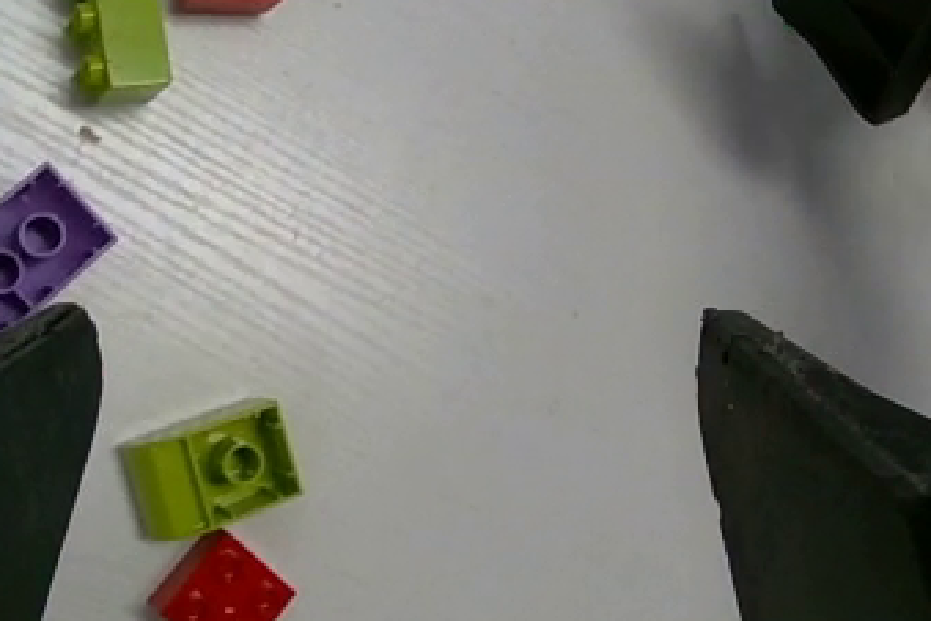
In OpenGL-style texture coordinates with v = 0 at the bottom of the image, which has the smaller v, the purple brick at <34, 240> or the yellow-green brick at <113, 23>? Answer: the purple brick
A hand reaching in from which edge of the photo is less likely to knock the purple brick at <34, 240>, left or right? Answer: right
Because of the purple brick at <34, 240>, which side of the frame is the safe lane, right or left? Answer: right
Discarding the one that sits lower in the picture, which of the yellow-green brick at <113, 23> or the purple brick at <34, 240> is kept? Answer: the yellow-green brick
